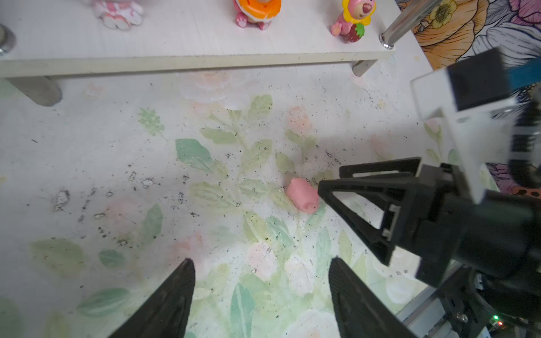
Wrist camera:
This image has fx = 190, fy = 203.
Q1. how far ahead of the gripper tips is the orange-rimmed toy at <256, 12> along its axis
A: 37 mm
B: 178 mm
C: 388 mm
D: 82 mm
A1. B

Q2. In this picture, the pink pig at <357, 12> is left of the gripper or right?
A: right
B: left
A2. A

Q3. What's the approach distance from the fingertips to the pink pig at <357, 12>?
A: 239 mm
B: 395 mm
A3. A

